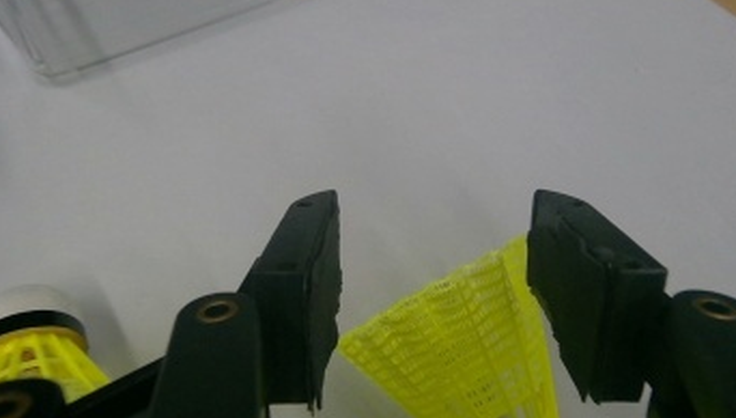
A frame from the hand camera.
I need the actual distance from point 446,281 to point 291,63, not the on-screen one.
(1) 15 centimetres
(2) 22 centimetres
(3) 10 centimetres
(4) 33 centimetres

(1) 15 centimetres

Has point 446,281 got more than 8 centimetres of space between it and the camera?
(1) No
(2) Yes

(2) Yes

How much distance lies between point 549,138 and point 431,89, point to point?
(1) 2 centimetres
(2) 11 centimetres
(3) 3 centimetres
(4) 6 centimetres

(4) 6 centimetres

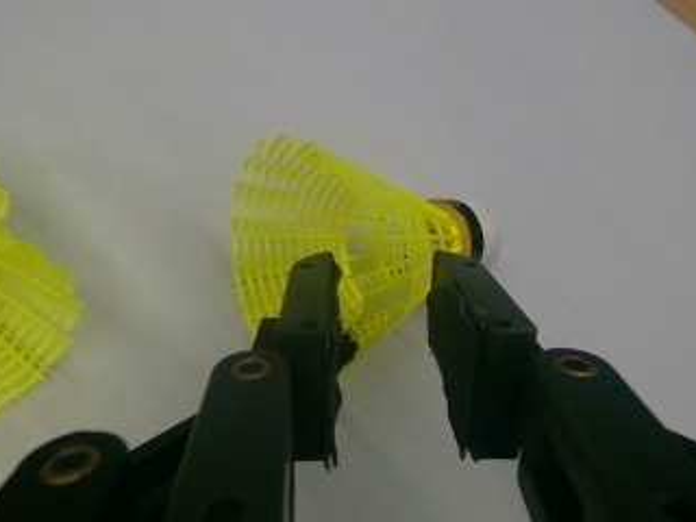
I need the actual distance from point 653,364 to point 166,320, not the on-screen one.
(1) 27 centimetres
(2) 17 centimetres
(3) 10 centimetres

(2) 17 centimetres

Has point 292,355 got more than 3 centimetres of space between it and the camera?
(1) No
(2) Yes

(2) Yes

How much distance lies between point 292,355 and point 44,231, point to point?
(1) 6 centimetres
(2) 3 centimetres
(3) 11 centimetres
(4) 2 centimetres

(3) 11 centimetres

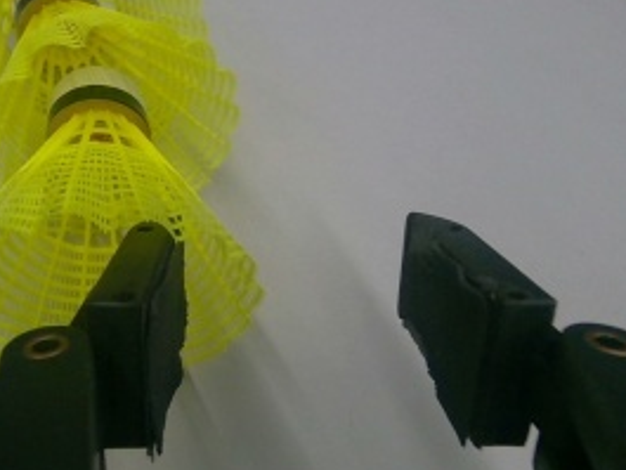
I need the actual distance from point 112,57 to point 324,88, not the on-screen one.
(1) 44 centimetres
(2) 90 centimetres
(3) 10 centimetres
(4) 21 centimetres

(3) 10 centimetres

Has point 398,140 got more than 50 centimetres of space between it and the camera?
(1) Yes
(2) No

(2) No

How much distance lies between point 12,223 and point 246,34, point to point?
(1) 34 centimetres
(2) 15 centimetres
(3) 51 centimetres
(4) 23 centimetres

(2) 15 centimetres

